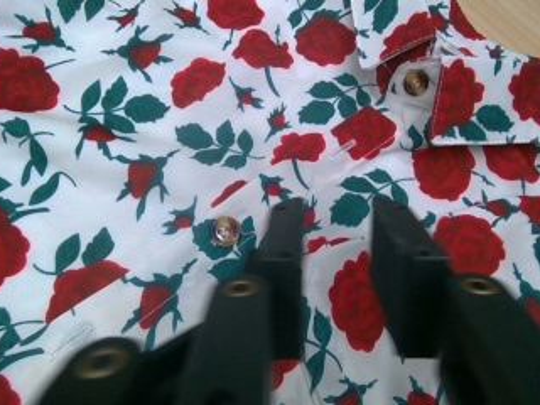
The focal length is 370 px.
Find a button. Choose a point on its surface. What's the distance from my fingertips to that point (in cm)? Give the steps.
Where the fingertips would meet: pixel (333, 223), depth ~ 11.2 cm
Button: pixel (225, 230), depth ~ 16.1 cm
Ahead = object depth - fingertip depth = 16.1 - 11.2 = 4.9 cm
Right of the fingertips ~ -4.4 cm
Down from the fingertips ~ 0.6 cm
Total distance = sqrt(ahead**2 + right**2 + down**2) = sqrt(4.9**2 + (-4.4)**2 + 0.6**2) = 6.6 cm
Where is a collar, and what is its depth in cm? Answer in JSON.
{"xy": [471, 93], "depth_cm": 17.7}
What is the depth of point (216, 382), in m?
0.052
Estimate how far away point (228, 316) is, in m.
0.066
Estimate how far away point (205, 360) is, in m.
0.056
